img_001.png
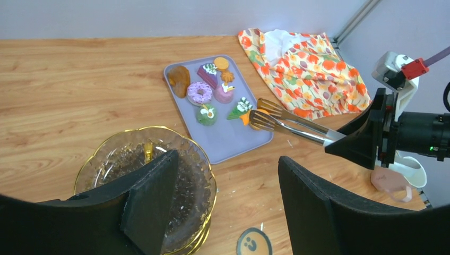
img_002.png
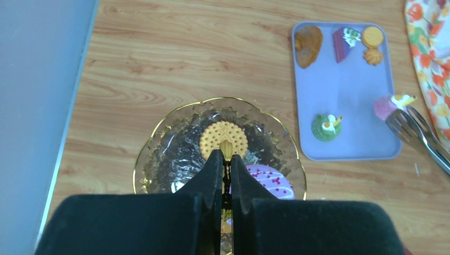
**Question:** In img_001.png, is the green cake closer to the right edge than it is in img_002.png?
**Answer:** no

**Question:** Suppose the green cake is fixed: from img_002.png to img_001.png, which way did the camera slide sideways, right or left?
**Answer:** right

